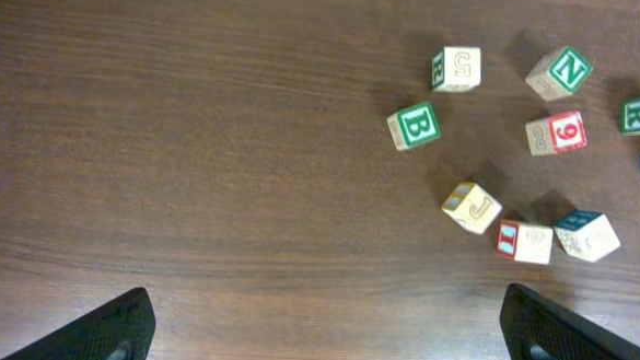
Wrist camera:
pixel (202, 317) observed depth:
30.8 centimetres
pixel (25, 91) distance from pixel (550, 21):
46.3 centimetres
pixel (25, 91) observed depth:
29.9 centimetres
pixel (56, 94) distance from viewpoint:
30.0 centimetres
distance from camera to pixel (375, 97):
31.2 centimetres
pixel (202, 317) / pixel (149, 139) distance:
15.9 centimetres
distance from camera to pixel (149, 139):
30.4 centimetres
